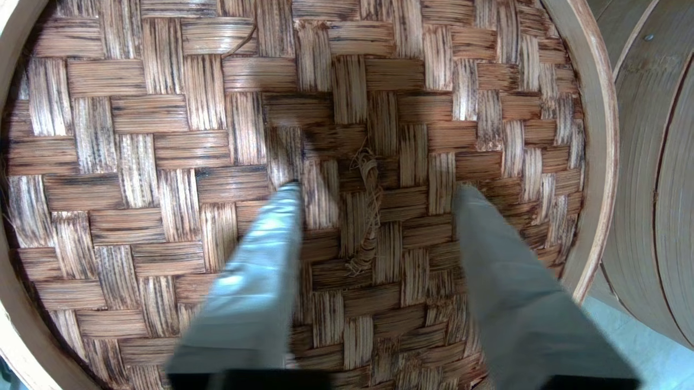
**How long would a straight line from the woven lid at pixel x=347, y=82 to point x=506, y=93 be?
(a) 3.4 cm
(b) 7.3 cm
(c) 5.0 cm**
b

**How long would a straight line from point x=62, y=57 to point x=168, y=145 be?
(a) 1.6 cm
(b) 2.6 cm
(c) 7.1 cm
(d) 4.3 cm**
d

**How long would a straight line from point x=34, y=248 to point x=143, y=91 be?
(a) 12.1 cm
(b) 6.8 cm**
b

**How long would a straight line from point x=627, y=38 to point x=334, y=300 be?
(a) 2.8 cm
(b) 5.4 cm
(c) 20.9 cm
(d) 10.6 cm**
c

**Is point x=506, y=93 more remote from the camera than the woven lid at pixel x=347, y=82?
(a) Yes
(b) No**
a

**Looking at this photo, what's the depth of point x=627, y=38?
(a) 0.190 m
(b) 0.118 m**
a

